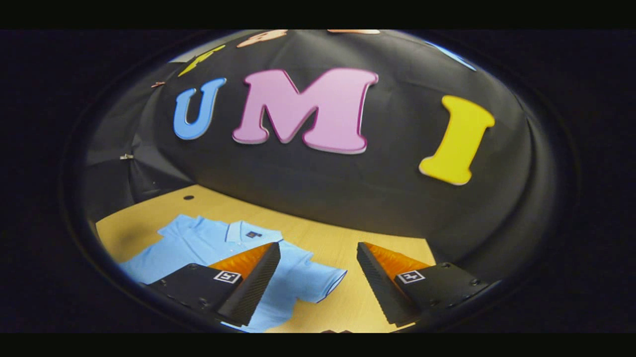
1. how far is it the bare table located at column 348, row 243 to pixel column 403, row 151
I need it in centimetres.
36.8
2. How far away from the viewer does pixel column 307, row 160 sit, in centimetres?
40.2
3. Pixel column 365, row 136 and pixel column 347, row 208: how much farther off is the second one, in centimetres?
14.5
4. What distance is the bare table located at column 348, row 243 from the camera at, in centimetres?
47.2
